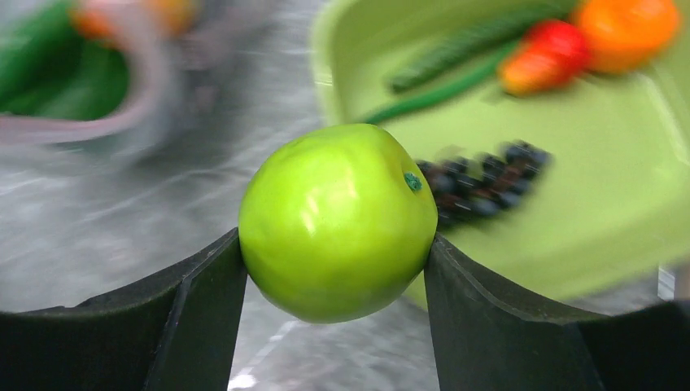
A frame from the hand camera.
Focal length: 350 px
<question>Which one is less deep in the scene, the apple at 338,221 or the red pepper at 546,57? Use a full sentence.</question>
<answer>The apple at 338,221 and the red pepper at 546,57 differ in depth, and the closer of them is the apple.</answer>
<question>how far away is the orange at 626,24 from the camera in this shot
Use a full sentence.</question>
<answer>The orange at 626,24 lies at roughly 31.4 centimeters from the camera.</answer>
<question>In three-dimensional space, how far apart are the red pepper at 546,57 and the orange at 626,24? Use a full sentence.</question>
<answer>The real-world distance between the red pepper at 546,57 and the orange at 626,24 is approximately 7.6 centimeters.</answer>
<question>What distance is there between point 644,186 and the apple at 338,221? Use a full sentence.</question>
<answer>The distance of point 644,186 from the apple at 338,221 is about 36.1 centimeters.</answer>
<question>Pick the nearer of point 193,340 and point 517,138. Use a full sentence.</question>
<answer>In this photo, of point 193,340 and point 517,138, the one closer to the camera is point 193,340.</answer>
<question>So how far is point 323,47 from point 193,340? Tell me briefly.</question>
<answer>The 3D distance between point 323,47 and point 193,340 comes to 23.8 centimeters.</answer>
<question>Please report the distance between the lens and point 254,336. Tell me briefly.</question>
<answer>The depth at point 254,336 is 29.7 centimeters.</answer>
